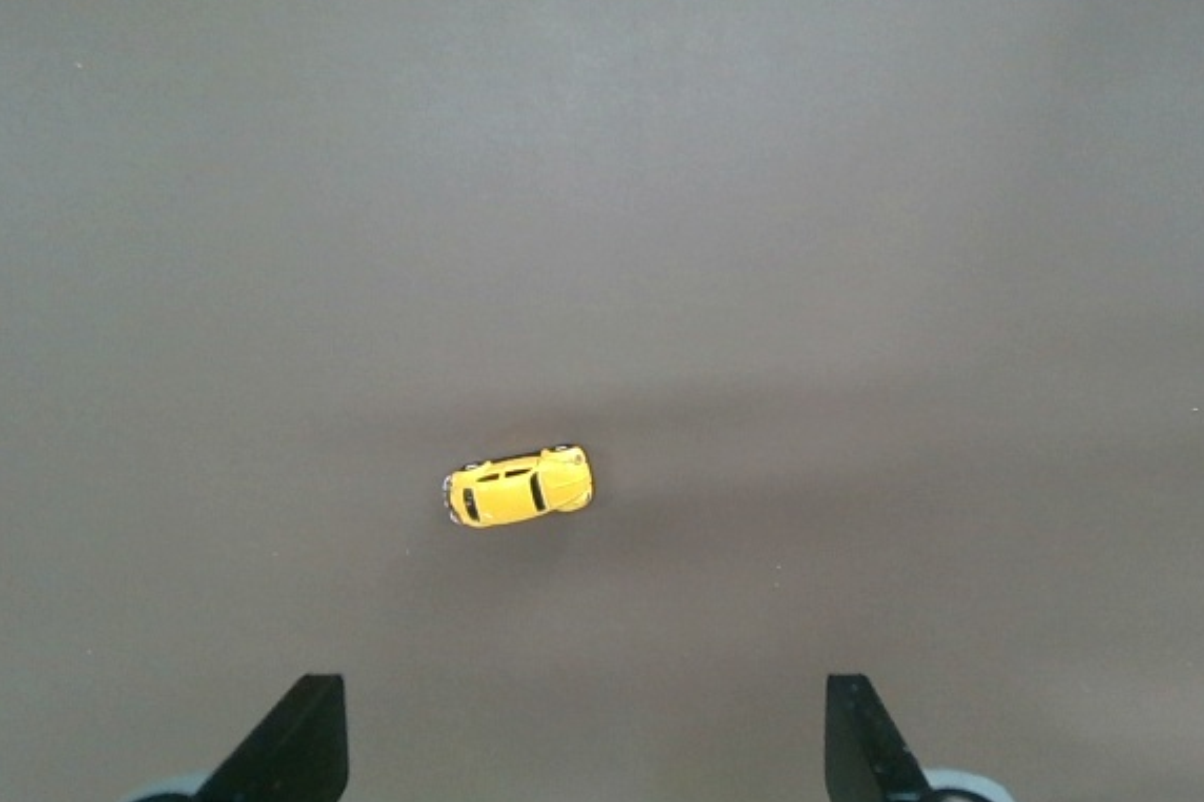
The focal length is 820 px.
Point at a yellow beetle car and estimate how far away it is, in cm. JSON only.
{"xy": [510, 489], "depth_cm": 59.6}
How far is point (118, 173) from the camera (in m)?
0.57
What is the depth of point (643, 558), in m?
0.65
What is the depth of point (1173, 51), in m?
0.57
